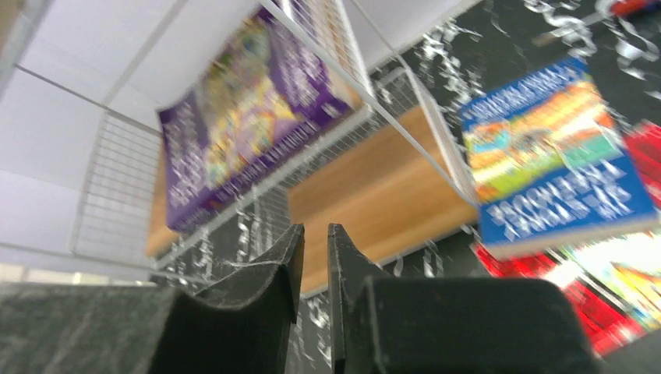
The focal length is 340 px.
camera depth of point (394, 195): 464 mm
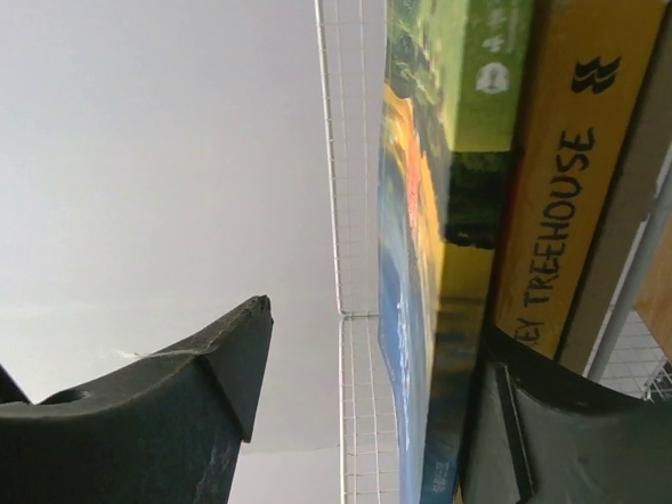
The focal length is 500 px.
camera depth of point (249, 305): 139 mm
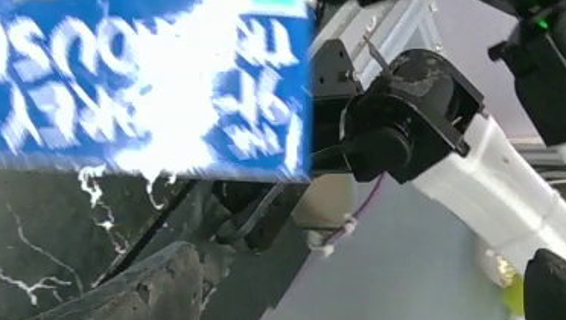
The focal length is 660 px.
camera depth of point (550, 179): 755 mm
